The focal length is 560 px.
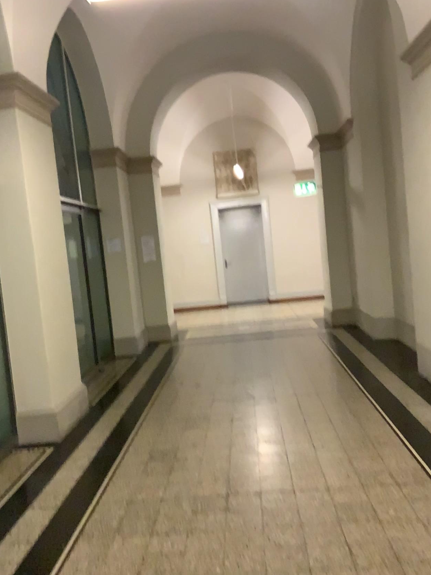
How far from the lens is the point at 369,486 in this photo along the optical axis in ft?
10.8

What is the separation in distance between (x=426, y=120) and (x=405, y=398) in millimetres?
2296

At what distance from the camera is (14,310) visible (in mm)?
4577

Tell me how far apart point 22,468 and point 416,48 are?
15.4 ft

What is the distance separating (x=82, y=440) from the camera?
15.0 ft

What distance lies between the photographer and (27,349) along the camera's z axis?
463 centimetres

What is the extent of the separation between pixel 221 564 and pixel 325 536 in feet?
1.84

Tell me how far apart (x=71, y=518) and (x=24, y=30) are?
148 inches

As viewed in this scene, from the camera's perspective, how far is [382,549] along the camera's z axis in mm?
2647

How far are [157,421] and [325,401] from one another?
1.48 meters

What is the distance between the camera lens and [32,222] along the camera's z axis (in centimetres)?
463

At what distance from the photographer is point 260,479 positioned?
11.5ft

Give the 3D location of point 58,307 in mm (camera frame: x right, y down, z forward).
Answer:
(-1392, 180, 4901)

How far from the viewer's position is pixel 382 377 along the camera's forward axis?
5.00 m

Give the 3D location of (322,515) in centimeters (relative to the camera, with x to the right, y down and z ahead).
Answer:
(58, 122, 300)

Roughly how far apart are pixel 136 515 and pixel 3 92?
337 cm

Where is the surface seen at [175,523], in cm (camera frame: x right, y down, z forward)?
(-22, 128, 304)

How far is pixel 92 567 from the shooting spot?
2671mm
